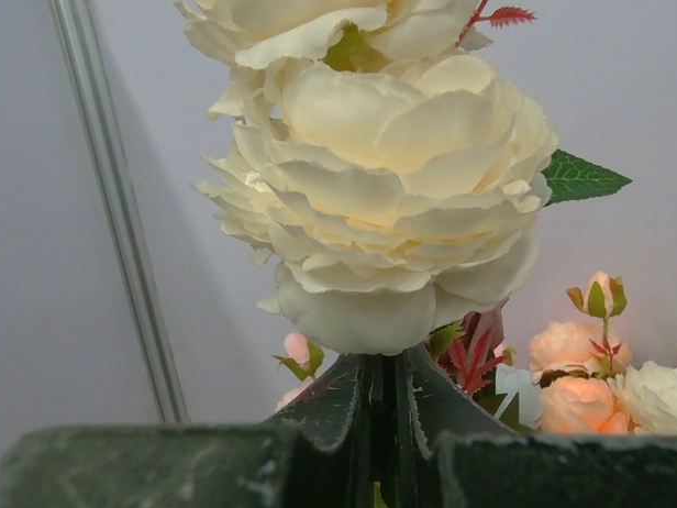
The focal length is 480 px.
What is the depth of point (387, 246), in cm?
7.9
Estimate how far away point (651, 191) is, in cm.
32.1
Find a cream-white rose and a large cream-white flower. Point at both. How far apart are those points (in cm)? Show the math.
Cream-white rose: pixel (672, 404), depth ≈ 25.8 cm
Large cream-white flower: pixel (387, 187), depth ≈ 7.9 cm
Offset in the image plane ≈ 17.4 cm
Depth offset = 25.8 − 7.9 = 17.9 cm
Total distance = √(offset in the image plane² + depth offset²) = √(17.4² + 17.9²) = 25.0 cm
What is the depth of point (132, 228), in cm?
67.3
